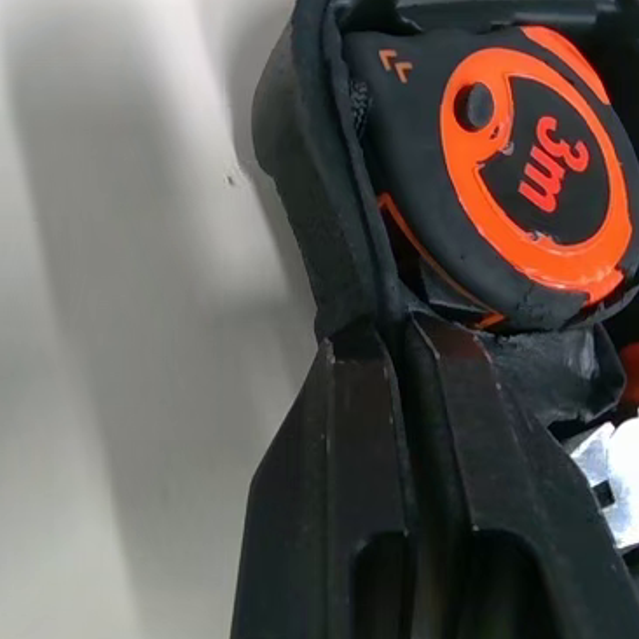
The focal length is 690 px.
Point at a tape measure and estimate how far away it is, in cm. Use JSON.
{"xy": [503, 164], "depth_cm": 11.0}
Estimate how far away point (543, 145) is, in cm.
11.5
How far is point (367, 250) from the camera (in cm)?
9.6
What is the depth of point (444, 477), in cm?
6.4
